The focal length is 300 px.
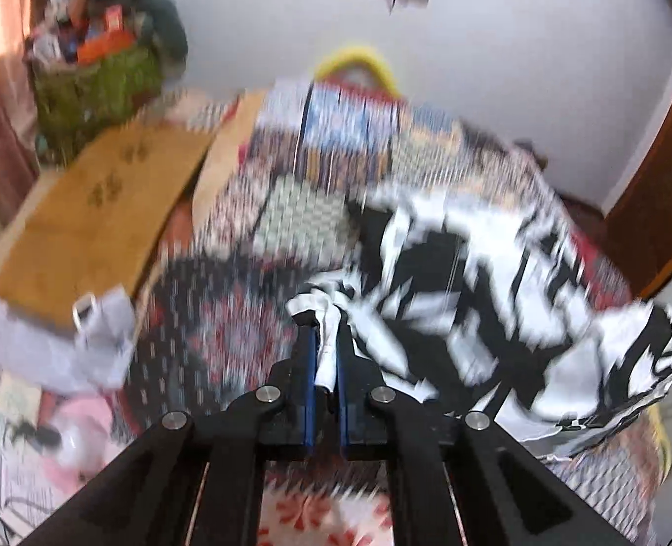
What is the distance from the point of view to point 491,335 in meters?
0.282

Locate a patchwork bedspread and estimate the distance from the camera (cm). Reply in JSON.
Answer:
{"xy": [339, 153], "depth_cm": 56.9}

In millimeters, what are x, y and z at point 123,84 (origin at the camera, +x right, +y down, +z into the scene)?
(-892, -788, 854)

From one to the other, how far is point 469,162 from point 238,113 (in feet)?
1.793

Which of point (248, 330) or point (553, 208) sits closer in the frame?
point (248, 330)

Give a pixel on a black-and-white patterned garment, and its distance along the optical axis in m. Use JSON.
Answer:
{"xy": [482, 287], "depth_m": 0.328}

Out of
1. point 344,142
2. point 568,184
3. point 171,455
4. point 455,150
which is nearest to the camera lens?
point 171,455

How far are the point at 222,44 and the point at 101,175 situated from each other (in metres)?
1.100

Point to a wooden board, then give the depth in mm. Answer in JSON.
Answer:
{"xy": [87, 217], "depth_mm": 398}

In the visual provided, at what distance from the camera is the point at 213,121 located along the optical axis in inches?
27.01

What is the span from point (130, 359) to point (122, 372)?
3.54 inches

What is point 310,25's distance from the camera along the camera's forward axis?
1.039 m

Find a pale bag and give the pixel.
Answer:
(58, 346)

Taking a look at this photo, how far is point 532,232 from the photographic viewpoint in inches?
15.40

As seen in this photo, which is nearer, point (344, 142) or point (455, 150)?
point (344, 142)

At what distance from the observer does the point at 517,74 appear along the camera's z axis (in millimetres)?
1125

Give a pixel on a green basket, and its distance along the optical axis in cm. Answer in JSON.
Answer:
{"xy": [92, 84], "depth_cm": 75.8}

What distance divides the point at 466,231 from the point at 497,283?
0.273 feet

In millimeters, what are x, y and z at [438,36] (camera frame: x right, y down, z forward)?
(496, -1100, 1042)

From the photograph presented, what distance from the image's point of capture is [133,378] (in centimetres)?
22.9

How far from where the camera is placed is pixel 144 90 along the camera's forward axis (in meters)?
1.010

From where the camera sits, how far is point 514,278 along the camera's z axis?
0.339m
